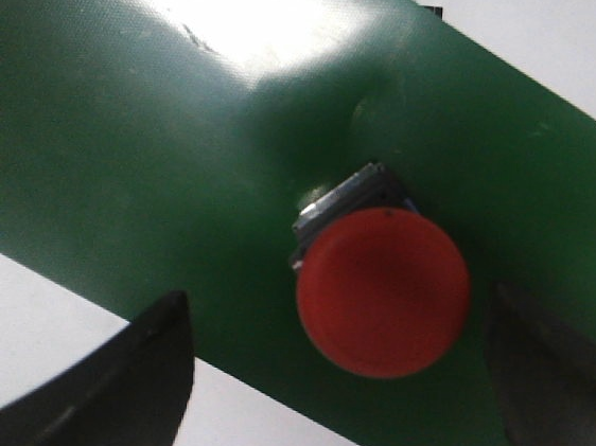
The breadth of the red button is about 44 millimetres.
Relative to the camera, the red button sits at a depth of 129 millimetres.
